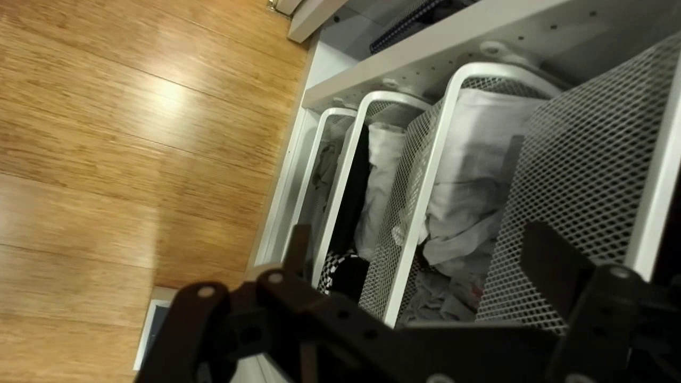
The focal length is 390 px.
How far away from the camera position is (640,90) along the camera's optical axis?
9.87 inches

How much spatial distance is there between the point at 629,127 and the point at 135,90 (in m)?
0.864

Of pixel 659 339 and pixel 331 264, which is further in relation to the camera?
pixel 331 264

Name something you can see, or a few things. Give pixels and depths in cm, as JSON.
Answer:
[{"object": "top drawer", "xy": [585, 175], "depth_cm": 27.0}]

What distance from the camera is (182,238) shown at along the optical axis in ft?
2.933

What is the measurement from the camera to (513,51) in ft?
1.188

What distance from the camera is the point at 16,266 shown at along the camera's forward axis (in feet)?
2.562

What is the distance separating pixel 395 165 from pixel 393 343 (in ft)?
1.493

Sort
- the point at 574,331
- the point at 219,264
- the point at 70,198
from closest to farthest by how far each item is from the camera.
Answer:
1. the point at 574,331
2. the point at 70,198
3. the point at 219,264

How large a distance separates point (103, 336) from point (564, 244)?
98.7 centimetres

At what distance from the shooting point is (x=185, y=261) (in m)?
0.902

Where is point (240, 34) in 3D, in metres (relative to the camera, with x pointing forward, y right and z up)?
(0.892, -0.236, 0.366)

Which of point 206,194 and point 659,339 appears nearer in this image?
point 659,339

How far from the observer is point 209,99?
88.2 cm

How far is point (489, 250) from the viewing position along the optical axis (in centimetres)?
40.7

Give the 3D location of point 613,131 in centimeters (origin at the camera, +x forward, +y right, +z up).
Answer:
(26.1, 18.0, 4.2)

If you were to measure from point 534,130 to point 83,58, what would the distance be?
84.7 cm

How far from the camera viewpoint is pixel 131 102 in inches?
32.44
